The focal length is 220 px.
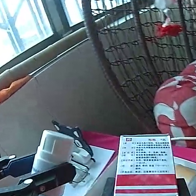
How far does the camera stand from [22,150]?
0.579m

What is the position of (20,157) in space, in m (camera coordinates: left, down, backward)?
(0.082, 0.058, -0.206)

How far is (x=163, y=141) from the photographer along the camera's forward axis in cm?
11.7

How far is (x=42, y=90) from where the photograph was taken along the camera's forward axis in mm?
627

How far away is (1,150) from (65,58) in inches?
13.47

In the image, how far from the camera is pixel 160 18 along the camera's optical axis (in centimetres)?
72.5

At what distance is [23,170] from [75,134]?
322 millimetres

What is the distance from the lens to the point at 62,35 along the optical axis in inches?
32.03

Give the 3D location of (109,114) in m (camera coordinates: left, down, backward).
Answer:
(-0.044, 0.062, -0.830)

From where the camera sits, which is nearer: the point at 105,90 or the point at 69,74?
the point at 69,74

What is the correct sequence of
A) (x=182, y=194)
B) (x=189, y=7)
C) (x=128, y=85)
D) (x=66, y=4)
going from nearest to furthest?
(x=182, y=194) < (x=128, y=85) < (x=189, y=7) < (x=66, y=4)

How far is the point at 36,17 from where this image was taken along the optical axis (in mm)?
836

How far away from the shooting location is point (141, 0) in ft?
2.188

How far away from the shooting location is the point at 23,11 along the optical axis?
0.793 meters

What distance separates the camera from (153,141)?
0.117 m

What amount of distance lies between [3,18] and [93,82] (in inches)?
17.45

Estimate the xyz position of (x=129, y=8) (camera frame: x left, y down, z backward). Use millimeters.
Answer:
(-90, -297, -660)

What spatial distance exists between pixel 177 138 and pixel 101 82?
39.2 cm

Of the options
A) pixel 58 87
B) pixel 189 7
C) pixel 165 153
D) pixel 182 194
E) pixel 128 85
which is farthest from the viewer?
pixel 189 7

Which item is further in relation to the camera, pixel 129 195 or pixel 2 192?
pixel 2 192

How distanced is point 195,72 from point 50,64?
44.9cm

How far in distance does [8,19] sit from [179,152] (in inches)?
29.75

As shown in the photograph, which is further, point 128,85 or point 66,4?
point 66,4
